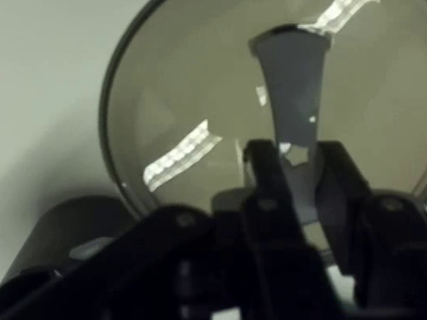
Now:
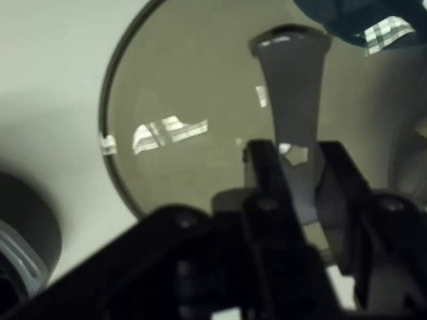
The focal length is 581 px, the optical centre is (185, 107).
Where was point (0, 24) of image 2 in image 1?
[31, 42]
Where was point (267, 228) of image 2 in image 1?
on the gripper
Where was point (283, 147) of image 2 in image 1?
moved
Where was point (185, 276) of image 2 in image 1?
on the gripper
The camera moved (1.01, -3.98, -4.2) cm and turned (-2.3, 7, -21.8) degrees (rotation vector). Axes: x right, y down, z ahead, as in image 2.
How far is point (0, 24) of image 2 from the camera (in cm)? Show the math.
Same point in image 1: (31, 42)
Lens distortion: small
Corrected for the turn = (31, 42) rotated by (2.3, -7, 21.8) degrees = (-6, -53)
Shift in y = -53 - 24 = -77 px
Pixels from centre = -53 - 107 = -160 px
Depth = (focal length * move down - pixels from centre * move ahead) / shift = (581 * (-3.98) - (-160) * (-4.2)) / (-77) = (-2312.38 - 672) / (-77) = -2984.38 / (-77) = 38.8 cm
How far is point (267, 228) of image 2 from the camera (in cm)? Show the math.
Same point in image 1: it moves with the camera, so can't triangulate
Depth ~ 11.8 cm
